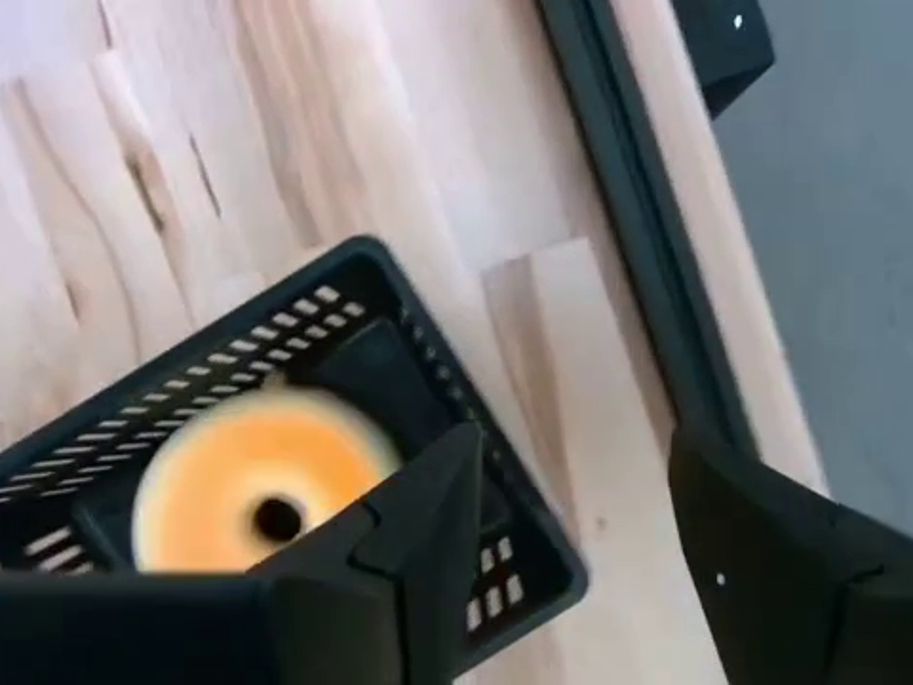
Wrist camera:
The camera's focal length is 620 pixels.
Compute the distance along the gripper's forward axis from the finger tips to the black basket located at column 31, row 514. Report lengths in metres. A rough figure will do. 0.06
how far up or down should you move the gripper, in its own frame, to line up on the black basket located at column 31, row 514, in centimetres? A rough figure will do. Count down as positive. +6
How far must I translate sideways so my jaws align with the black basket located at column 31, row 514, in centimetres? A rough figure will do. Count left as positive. +16
